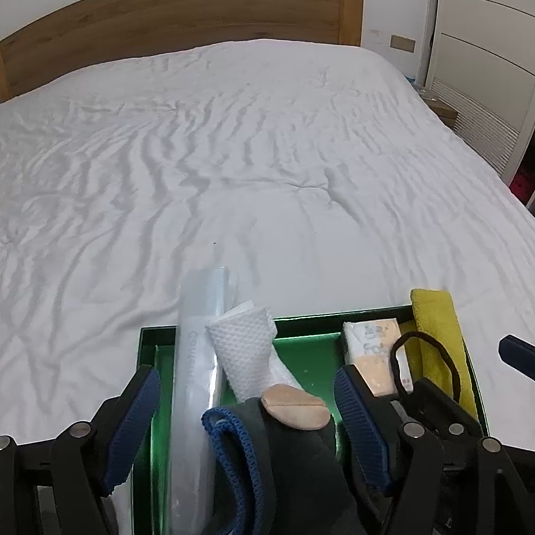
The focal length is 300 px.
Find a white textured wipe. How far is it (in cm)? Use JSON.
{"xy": [242, 349], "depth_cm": 21.7}
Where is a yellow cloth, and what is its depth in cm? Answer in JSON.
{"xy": [439, 314], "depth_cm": 22.8}
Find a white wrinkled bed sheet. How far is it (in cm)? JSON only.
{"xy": [171, 171], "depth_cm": 44.4}
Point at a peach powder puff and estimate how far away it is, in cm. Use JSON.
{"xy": [295, 404], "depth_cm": 19.4}
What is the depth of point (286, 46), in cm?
74.2
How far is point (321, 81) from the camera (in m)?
0.675
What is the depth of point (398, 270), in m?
0.303
